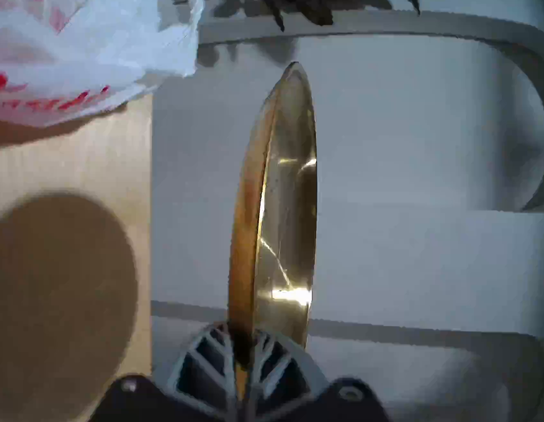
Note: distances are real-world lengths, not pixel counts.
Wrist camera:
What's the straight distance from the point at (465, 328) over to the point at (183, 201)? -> 1.34 m
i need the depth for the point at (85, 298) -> 0.31 m
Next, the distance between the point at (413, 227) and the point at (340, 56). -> 0.85 m
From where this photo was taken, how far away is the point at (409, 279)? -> 1.27 m
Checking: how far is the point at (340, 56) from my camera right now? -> 1.48 m
